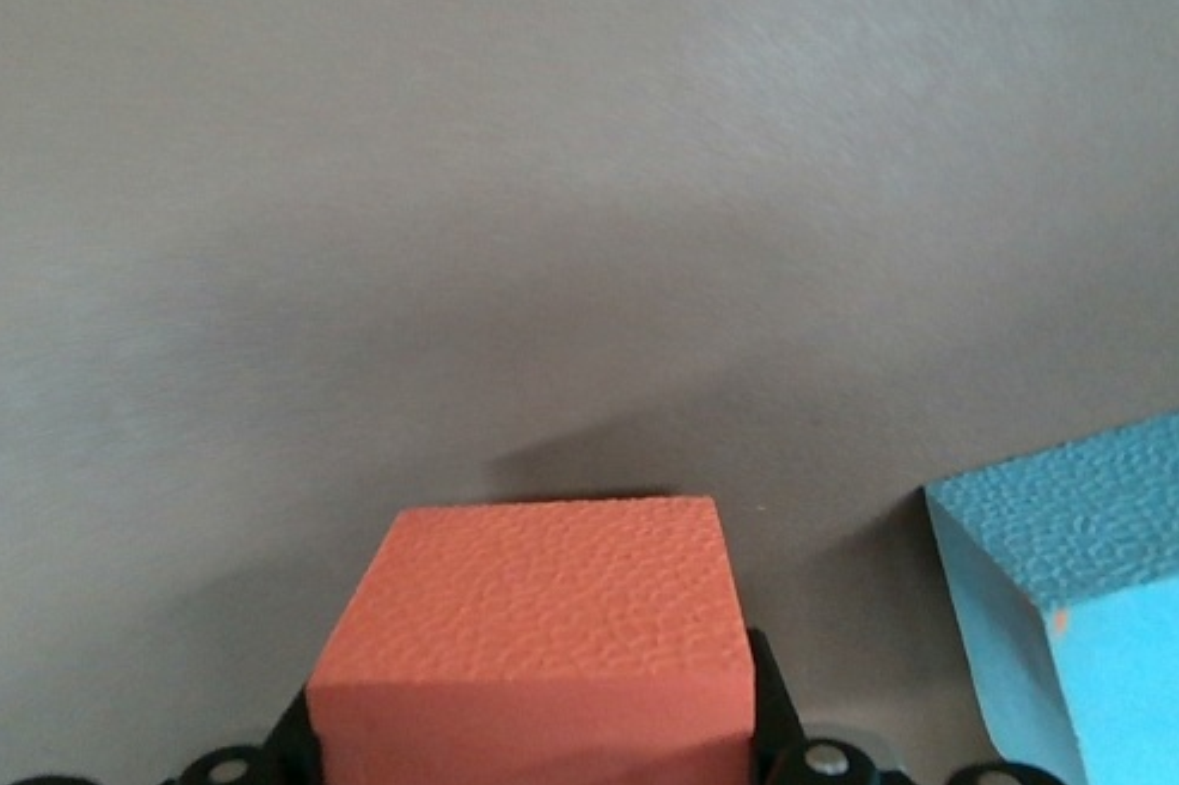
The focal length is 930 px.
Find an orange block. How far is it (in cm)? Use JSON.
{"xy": [536, 697], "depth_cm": 12.4}
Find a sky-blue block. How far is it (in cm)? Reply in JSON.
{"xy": [1163, 575], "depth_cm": 13.8}
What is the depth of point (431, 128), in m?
0.18
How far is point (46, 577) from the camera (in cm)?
20.2
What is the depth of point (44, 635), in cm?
20.4
